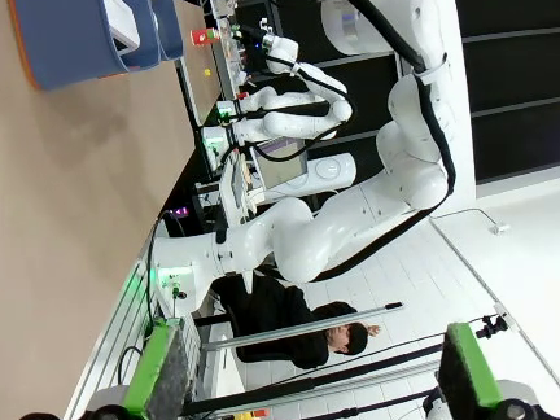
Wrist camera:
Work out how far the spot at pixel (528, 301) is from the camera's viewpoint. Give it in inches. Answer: 103
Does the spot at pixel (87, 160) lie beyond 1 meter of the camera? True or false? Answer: False.
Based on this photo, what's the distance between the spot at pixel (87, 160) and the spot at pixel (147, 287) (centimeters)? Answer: 50
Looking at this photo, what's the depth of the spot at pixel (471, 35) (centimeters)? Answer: 339
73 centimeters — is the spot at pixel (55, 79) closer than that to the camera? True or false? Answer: True.
